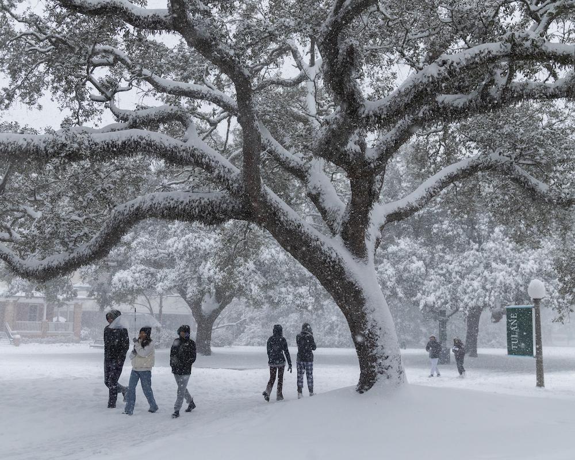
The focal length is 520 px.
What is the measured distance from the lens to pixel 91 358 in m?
26.4

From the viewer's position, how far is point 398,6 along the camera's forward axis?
32.4 feet

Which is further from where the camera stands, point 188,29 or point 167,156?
point 167,156

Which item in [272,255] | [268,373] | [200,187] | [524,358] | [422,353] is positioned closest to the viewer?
[200,187]

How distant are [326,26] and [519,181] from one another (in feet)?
20.2

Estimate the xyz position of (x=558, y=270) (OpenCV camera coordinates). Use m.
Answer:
(8.88, 1.33, 16.97)

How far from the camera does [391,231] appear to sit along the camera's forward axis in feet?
101

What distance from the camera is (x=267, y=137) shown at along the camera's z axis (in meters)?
10.8

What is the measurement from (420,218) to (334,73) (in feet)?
76.3

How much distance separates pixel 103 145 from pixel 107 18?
224cm

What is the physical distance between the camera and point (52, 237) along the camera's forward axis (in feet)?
38.9

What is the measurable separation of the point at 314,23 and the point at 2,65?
842cm

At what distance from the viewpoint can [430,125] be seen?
9.02m

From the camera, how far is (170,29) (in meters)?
7.60

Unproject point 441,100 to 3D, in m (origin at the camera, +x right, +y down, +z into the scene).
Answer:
(2.50, -2.10, 8.41)

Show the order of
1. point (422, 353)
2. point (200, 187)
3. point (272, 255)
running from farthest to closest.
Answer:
point (422, 353) > point (272, 255) > point (200, 187)

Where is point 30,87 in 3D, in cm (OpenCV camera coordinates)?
(-660, -365, 1330)

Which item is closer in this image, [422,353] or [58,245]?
[58,245]

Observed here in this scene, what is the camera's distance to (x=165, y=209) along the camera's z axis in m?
9.90

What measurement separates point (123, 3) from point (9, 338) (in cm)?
4254

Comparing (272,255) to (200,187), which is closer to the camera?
(200,187)

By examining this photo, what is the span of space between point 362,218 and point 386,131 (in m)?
2.19

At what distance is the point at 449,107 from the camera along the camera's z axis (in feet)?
27.3
